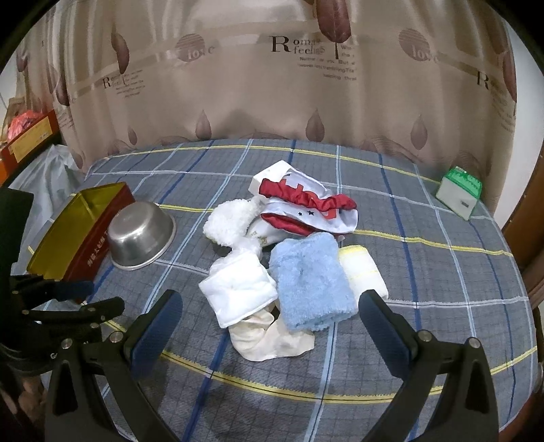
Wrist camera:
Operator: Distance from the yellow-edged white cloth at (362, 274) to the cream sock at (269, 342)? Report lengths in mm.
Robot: 111 mm
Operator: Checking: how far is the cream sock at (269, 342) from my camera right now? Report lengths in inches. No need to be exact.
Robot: 7 in
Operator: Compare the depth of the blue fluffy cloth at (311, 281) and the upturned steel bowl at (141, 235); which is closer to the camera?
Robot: the blue fluffy cloth
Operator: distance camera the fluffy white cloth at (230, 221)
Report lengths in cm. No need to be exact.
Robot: 24 cm
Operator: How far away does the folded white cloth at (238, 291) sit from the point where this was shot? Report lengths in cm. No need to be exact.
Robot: 17 cm
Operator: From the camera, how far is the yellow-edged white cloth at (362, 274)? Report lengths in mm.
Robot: 193 mm
